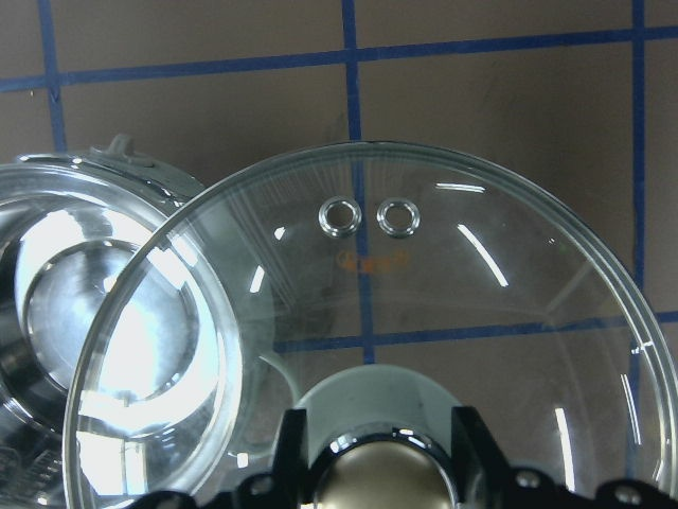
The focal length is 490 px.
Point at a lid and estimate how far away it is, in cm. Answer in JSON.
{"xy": [382, 222], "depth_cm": 23.0}
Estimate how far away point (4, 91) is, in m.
0.394
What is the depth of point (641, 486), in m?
0.103
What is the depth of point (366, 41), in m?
0.394
